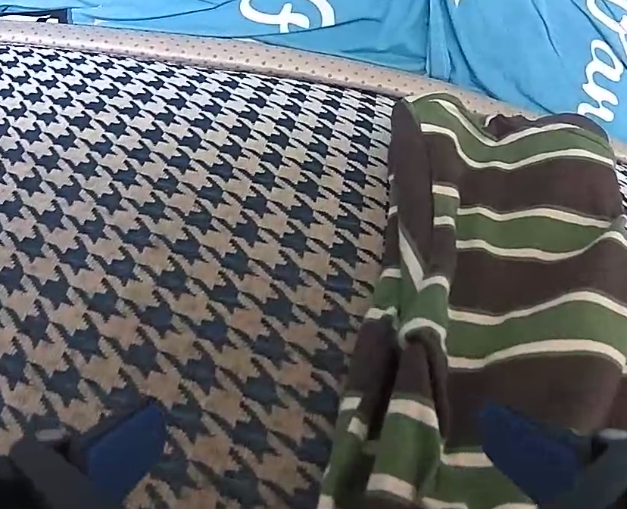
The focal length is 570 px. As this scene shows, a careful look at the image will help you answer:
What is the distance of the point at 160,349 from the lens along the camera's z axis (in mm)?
217

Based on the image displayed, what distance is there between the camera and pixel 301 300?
0.830 feet

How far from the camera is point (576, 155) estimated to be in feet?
1.065

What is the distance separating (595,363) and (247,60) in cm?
33.0

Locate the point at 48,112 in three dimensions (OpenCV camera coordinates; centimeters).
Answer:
(-17.2, -9.3, 33.1)

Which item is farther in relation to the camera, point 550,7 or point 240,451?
point 550,7

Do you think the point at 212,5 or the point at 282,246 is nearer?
the point at 282,246

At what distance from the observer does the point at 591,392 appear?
218 millimetres

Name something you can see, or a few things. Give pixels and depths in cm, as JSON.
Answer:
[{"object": "checked sofa seat", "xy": [16, 219], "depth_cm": 25.6}, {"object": "striped shirt", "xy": [531, 280], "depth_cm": 26.8}]

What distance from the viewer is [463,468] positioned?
19.0cm

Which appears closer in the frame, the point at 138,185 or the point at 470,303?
the point at 470,303

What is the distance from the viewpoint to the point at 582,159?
323 mm

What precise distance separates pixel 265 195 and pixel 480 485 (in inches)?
7.31

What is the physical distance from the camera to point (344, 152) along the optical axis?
34.7 centimetres

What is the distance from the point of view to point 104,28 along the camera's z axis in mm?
423

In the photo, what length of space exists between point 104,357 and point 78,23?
1.143ft

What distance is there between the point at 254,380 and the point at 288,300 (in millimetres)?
47

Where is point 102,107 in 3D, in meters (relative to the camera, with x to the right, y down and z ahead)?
(-0.138, -0.097, 0.344)
